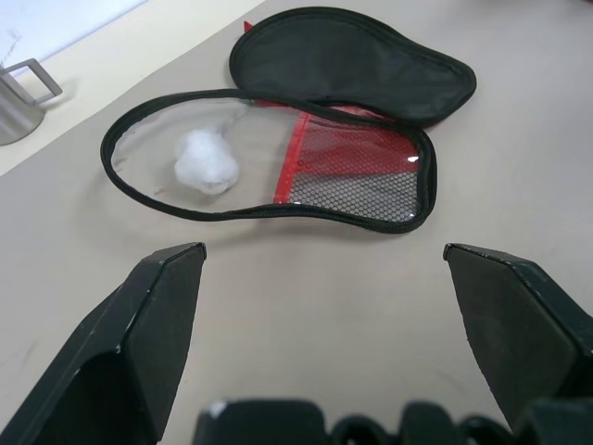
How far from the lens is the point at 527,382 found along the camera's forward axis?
0.068m

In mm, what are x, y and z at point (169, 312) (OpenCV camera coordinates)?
(-26, 18, 73)

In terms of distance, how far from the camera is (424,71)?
0.303 m

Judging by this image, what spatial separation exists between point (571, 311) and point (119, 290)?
82 mm

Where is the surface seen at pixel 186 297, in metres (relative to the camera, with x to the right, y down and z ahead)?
(-0.026, 0.017, 0.086)

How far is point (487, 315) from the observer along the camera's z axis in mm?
81

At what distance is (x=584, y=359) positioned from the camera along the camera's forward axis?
0.187 ft

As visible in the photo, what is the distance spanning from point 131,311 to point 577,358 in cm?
7.4

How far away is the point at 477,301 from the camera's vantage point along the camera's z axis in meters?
0.086

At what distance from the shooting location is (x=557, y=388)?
0.201 feet

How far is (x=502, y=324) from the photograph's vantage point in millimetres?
75

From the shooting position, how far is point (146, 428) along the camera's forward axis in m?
0.064

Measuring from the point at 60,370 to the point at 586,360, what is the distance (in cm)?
8.2

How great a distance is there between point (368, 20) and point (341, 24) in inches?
1.09

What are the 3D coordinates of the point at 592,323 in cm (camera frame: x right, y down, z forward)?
(5.1, 1.7, 6.2)

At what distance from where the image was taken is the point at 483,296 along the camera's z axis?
0.084 metres
